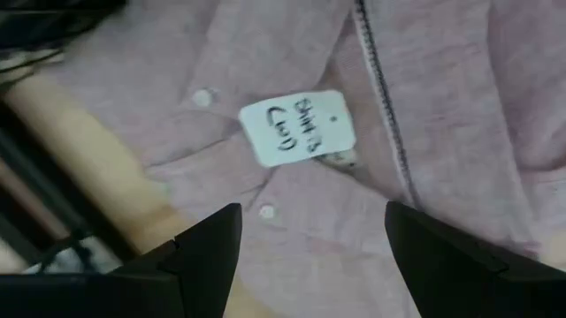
[request] Which way in the image, up or down, should the robot move the white tag @ (297, 124) to put it at the cloth @ (445, 67)?
[reply] up
[request] In terms of the image's left and right, which way does the white tag @ (297, 124) go to reach the cloth @ (445, 67)?
[reply] right
